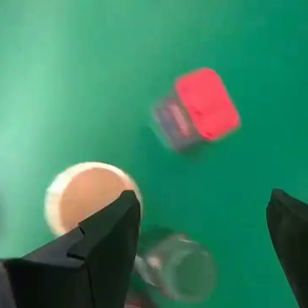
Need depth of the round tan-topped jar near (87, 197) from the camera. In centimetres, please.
Around 19.4 cm.
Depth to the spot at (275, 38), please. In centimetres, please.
I'd say 42.7 cm.
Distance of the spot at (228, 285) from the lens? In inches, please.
About 13.5 in from the camera.
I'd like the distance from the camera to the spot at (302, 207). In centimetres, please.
Around 8.3 cm.
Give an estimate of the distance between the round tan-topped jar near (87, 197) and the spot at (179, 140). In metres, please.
Roughly 0.148 m.
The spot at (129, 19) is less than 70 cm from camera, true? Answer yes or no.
Yes.
